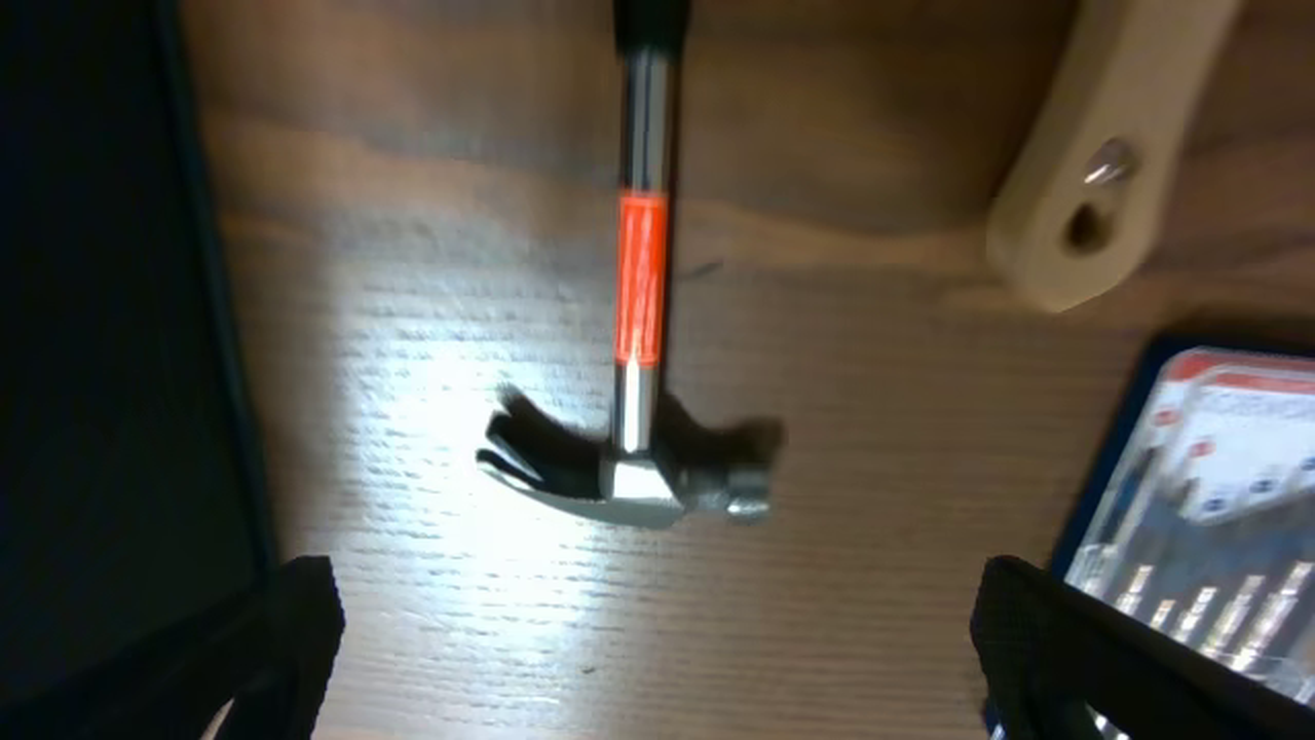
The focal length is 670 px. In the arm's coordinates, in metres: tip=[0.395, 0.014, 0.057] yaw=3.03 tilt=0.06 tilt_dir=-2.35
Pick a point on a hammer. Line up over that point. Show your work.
Hammer: at (668, 469)
Where the gripper would land: (642, 430)
Error right in the picture ≈ 0.006 m
Error up in the picture ≈ -0.011 m
Picture right, in the arm's axes = (cos(yaw), sin(yaw)) = (cos(3.03), sin(3.03)) = (-0.994, 0.111)
Picture up, in the arm's axes = (-sin(yaw), cos(yaw)) = (-0.111, -0.994)
Move = error right × picture right + error up × picture up = 0.006 × (-0.994, 0.111) + (-0.011) × (-0.111, -0.994) = (-0.005, 0.012) m
New position = tip + move = (0.395, 0.014) + (-0.005, 0.012) = (0.390, 0.026) m
Length of the move = √((-0.005)² + 0.012²) = 0.013 m
Already lined up (within 0.02 m)? 0.013 < 0.02, so yes
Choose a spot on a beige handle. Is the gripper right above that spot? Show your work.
Beige handle: at (1079, 204)
Where the gripper would land: (642, 430)
Error right in the picture ≈ 0.084 m
Error up in the picture ≈ 0.050 m
Picture right, in the arm's axes = (cos(yaw), sin(yaw)) = (cos(3.03), sin(3.03)) = (-0.994, 0.111)
Picture up, in the arm's axes = (-sin(yaw), cos(yaw)) = (-0.111, -0.994)
Move = error right × picture right + error up × picture up = 0.084 × (-0.994, 0.111) + 0.050 × (-0.111, -0.994) = (-0.089, -0.040) m
New position = tip + move = (0.395, 0.014) + (-0.089, -0.040) = (0.306, -0.026) m
Length of the move = √((-0.089)² + (-0.040)²) = 0.098 m
Lined up (within 0.02 m)? 0.098 ≥ 0.02, so no
